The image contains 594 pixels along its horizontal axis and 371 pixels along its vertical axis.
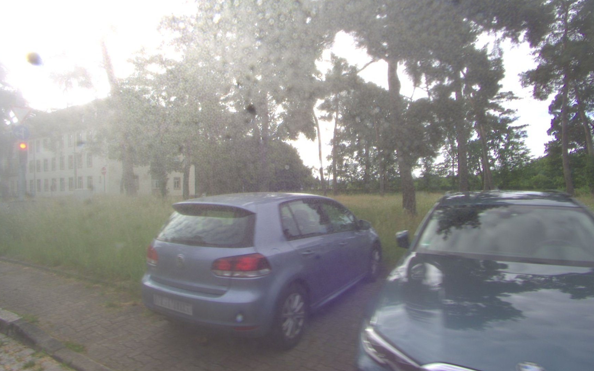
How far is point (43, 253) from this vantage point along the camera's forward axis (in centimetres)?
664

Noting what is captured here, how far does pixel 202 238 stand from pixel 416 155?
19.7ft

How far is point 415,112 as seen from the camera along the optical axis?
7719 millimetres

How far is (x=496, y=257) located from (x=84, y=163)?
62125mm

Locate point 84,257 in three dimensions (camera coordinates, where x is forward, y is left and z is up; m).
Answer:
(5.70, 3.65, -1.18)

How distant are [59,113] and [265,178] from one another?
11993 millimetres

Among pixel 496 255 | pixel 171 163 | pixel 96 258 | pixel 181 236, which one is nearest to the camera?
pixel 181 236

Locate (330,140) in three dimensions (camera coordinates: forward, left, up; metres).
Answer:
(52.51, -5.21, 6.68)

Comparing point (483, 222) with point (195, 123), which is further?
point (195, 123)

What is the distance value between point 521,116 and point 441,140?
47.9 meters

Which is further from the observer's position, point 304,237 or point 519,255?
point 519,255

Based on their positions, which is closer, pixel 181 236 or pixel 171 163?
pixel 181 236

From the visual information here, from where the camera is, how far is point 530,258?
3.41 metres

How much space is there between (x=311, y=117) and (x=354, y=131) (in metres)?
47.2

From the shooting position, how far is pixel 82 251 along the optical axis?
5.89m

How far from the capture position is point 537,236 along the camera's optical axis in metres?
3.58

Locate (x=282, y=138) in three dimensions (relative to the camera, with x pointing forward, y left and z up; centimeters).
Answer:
(2315, 99, 306)

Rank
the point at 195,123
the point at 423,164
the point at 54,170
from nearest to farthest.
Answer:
the point at 423,164 < the point at 195,123 < the point at 54,170

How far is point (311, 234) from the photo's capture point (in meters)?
3.94

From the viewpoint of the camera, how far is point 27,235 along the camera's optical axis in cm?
761

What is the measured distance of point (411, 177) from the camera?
1247 cm

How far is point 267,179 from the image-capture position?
22.5 metres

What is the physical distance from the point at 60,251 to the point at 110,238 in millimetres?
1380
